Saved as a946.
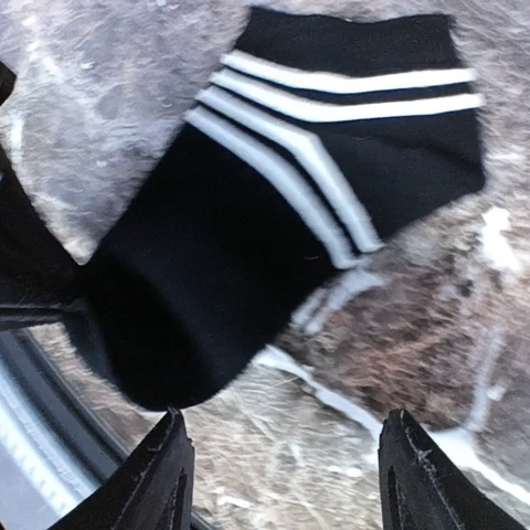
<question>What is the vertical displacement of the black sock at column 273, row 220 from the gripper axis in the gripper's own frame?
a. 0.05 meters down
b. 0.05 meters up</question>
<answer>b. 0.05 meters up</answer>
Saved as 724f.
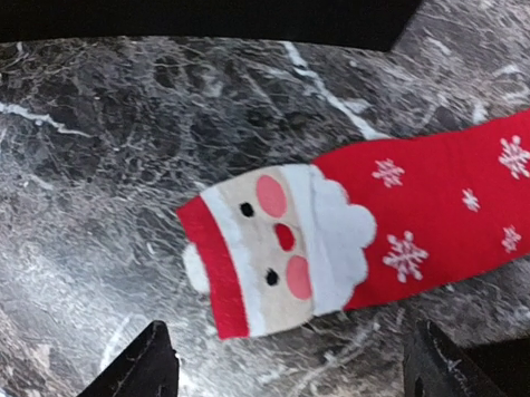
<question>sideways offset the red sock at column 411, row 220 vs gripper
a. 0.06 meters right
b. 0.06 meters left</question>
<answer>a. 0.06 meters right</answer>
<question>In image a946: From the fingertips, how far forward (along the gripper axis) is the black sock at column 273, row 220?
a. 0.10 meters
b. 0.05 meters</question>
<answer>b. 0.05 meters</answer>
